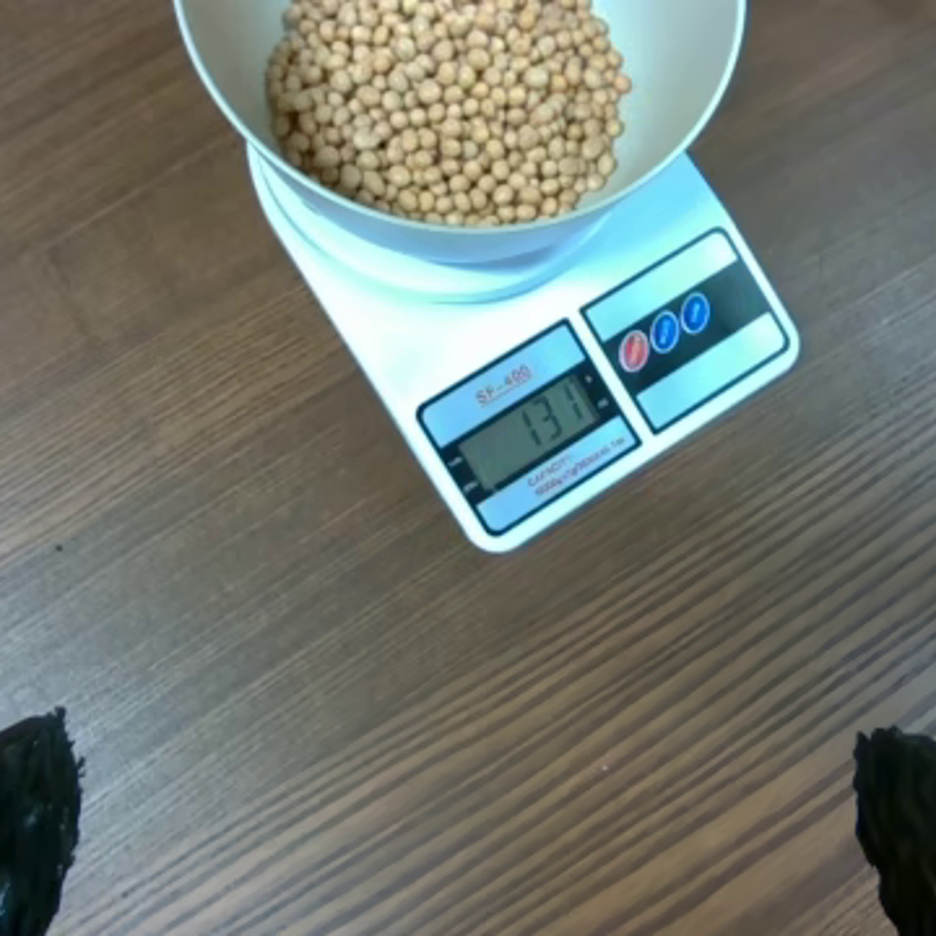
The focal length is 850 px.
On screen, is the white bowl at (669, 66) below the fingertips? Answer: No.
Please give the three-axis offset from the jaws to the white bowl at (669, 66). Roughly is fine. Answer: Relative to the jaws and in their own frame, the white bowl is 2 inches right, 3 inches up and 9 inches forward.
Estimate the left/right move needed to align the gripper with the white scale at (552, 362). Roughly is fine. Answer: Seen from the wrist camera, the white scale is offset from the fingertips by 1 inch right.
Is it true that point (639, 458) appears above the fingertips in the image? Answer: Yes.
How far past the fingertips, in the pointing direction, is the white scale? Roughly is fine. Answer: The white scale lies ahead of the gripper tips, along the gripper axis, by 9 inches.
